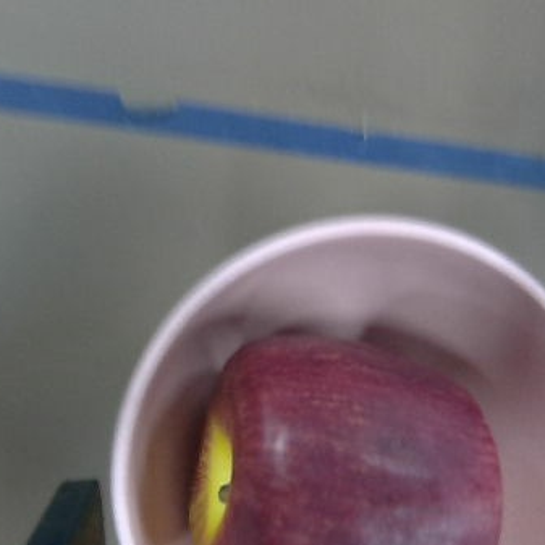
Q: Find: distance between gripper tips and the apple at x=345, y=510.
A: 8 millimetres
